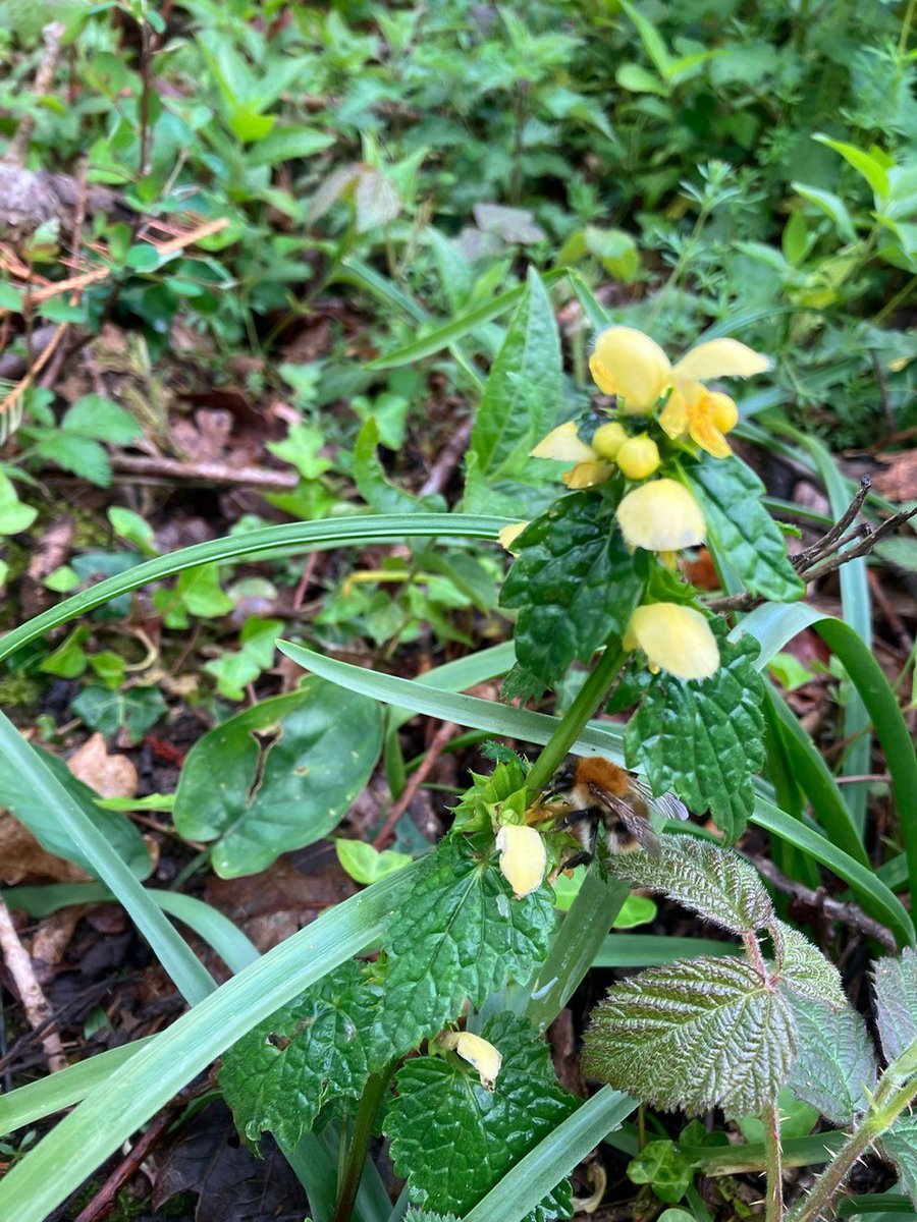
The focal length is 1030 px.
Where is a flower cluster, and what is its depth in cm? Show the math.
Pixel: (648, 463)
Edge pixels: (648, 336), (662, 668)
Size in the image = √((662 - 648)² + (668 - 336)²) = 332 px
Real size ≈ 6.3 cm
Distance = focal length × real size / size in the image = 1030 × 6.3 / 332 = 19.5 cm
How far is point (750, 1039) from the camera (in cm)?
22.4
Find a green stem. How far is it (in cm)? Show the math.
Pixel: (576, 716)
Edge pixels: (531, 790), (618, 646)
Size in the image = √((618 - 531)² + (790 - 646)²) = 168 px
Real size ≈ 3.6 cm
Distance = focal length × real size / size in the image = 1030 × 3.6 / 168 = 22.1 cm
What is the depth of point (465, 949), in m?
0.215
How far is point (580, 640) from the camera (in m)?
0.193
